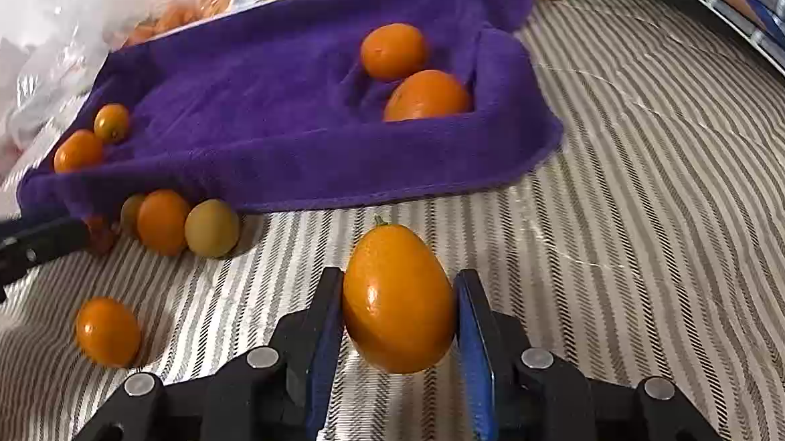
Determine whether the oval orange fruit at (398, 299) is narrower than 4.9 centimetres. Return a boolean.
True
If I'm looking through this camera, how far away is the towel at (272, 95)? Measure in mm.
271
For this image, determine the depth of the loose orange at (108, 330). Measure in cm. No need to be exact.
13
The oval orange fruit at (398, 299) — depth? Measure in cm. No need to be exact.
10
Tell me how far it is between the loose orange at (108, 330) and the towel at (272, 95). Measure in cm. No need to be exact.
19
